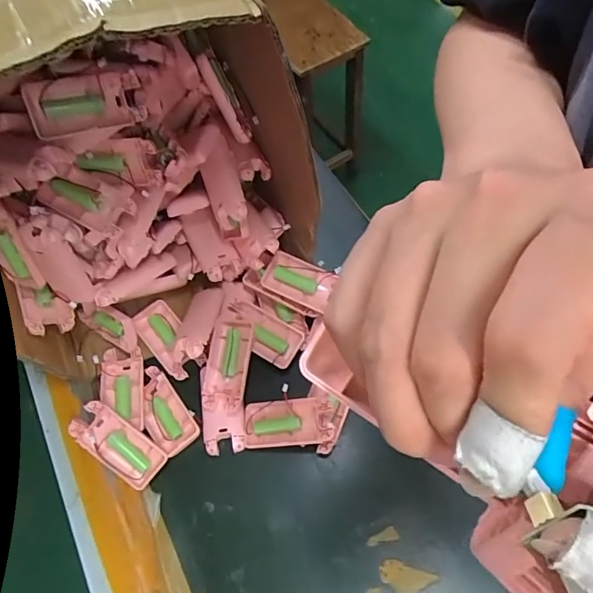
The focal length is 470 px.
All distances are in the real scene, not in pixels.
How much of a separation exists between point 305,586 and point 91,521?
0.208 meters

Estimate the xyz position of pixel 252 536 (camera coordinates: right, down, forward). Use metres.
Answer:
(-0.042, 0.229, 0.447)

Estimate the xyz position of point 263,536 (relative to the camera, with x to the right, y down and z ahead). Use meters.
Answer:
(-0.032, 0.230, 0.446)

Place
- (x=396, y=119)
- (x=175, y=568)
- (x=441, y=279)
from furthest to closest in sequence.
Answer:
(x=396, y=119), (x=175, y=568), (x=441, y=279)

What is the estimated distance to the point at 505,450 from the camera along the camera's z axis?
0.362ft

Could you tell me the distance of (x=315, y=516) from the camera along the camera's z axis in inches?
17.70

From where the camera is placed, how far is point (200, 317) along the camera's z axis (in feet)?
1.714

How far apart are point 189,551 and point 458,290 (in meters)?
0.433

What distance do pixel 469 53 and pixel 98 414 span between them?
43.2 centimetres

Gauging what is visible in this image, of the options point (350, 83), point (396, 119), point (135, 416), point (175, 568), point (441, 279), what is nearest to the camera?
point (441, 279)

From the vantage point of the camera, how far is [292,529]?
0.447 m

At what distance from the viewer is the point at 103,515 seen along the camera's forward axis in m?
0.445

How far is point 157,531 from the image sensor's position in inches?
17.46

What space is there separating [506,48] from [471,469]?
0.233m

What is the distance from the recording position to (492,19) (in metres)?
0.260

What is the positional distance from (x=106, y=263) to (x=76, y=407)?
155mm

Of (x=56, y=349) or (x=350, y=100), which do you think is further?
(x=350, y=100)

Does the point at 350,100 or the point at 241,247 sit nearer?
the point at 241,247

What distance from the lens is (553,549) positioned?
0.100 metres

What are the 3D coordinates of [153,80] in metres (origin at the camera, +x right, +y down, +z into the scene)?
(-0.134, -0.203, 0.438)

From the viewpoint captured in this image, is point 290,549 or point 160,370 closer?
point 290,549

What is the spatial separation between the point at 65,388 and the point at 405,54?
4.963 ft

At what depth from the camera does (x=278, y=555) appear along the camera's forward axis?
438 mm
